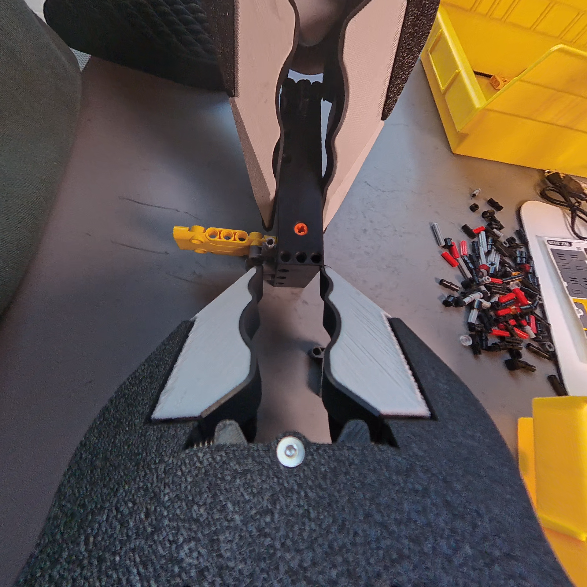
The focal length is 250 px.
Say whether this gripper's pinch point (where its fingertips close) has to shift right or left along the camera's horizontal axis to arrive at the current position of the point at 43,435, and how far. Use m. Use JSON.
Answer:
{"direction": "left", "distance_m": 0.127}

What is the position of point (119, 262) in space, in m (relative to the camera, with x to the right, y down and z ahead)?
(-0.115, -0.021, 0.164)

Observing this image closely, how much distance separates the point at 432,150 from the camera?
0.906 feet

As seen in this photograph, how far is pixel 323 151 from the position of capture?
23.8 cm

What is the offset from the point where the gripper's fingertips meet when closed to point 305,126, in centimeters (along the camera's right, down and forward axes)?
(0.7, -8.2, -1.1)

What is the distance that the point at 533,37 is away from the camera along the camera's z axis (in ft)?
1.081

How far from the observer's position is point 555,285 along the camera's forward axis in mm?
230

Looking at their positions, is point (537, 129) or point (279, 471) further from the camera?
point (537, 129)

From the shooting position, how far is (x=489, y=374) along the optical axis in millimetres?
188

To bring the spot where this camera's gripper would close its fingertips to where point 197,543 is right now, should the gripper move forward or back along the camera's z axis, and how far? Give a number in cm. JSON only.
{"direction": "back", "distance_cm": 11.3}

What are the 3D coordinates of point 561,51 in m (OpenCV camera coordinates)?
(0.201, -0.182, 0.185)

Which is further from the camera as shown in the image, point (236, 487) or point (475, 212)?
point (475, 212)

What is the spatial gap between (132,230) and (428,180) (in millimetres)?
277

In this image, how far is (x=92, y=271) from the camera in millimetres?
158

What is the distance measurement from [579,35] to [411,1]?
0.461 m

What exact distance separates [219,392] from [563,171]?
46.1cm

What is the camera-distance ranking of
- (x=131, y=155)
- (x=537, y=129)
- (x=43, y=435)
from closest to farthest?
(x=43, y=435) → (x=131, y=155) → (x=537, y=129)

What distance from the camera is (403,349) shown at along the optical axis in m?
0.082

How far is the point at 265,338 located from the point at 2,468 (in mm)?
139

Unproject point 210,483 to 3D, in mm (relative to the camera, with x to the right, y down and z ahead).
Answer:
(-16, 36, 47)

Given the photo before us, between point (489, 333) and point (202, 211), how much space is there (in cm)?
24.9

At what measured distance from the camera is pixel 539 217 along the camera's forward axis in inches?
10.39

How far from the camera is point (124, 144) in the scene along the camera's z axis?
198 millimetres

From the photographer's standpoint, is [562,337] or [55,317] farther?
[562,337]

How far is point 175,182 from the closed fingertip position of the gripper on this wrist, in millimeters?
126

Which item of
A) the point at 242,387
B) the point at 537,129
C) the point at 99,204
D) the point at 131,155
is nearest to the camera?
the point at 242,387

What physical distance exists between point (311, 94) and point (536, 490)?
257mm
